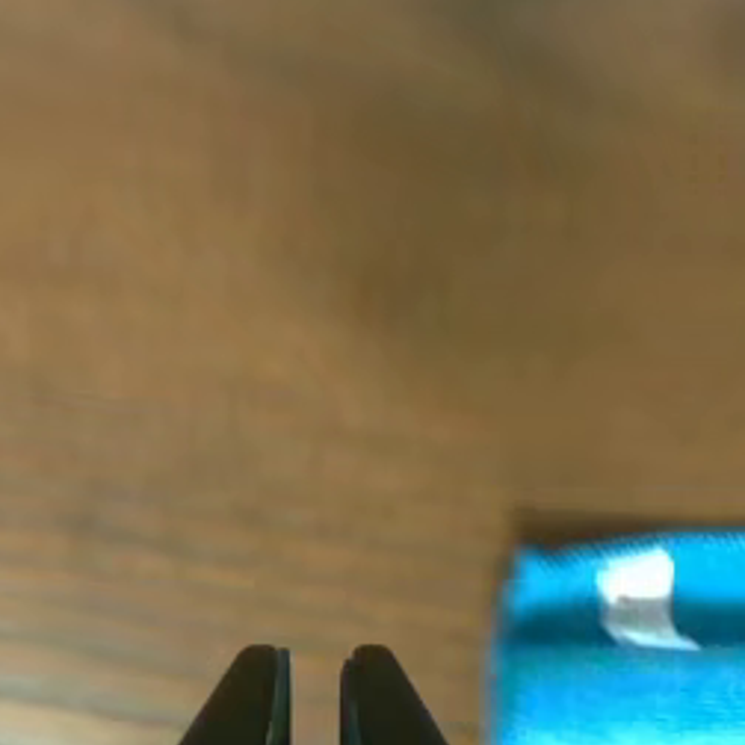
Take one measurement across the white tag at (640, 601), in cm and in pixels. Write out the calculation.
Actual span ≈ 2.7 cm
Endpoints: (628, 558), (655, 649)
Span in pixels = √((655 - 628)² + (649 - 558)²) = 95 px
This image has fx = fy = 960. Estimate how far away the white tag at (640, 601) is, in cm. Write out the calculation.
Depth = focal length × actual span / span in pixels = 960 × 2.7 / 95 = 27.3 cm
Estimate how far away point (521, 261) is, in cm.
30.7
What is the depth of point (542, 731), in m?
0.28
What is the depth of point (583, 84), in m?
0.32
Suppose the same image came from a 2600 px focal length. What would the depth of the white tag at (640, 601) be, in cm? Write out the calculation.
Depth = focal length × actual span / span in pixels = 2600 × 2.7 / 95 = 73.9 cm
